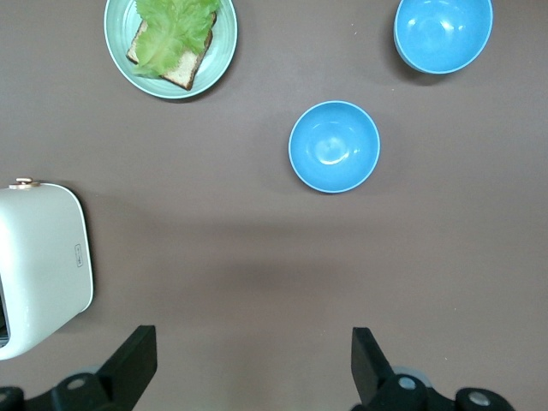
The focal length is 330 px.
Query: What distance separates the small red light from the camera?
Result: There isn't a small red light in this view.
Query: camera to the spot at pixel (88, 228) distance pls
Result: approx. 56.8 cm
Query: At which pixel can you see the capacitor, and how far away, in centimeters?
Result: This image doesn't seem to have a capacitor in it.
